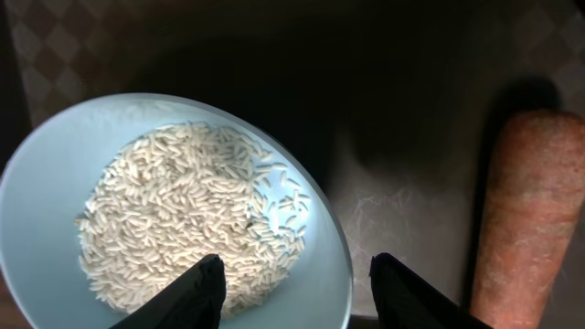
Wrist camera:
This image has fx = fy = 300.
In this picture, how far from the camera is point (521,134)? In inches, please. Format: JSON
=> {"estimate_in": 4.0}
Please estimate how far point (469,205) lies from point (300,146). In inches, please. Format: JSON
=> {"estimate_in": 3.1}
From where this photo was taken, how far away is point (300,146)? In inches, please. Format: JSON
=> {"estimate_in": 5.0}
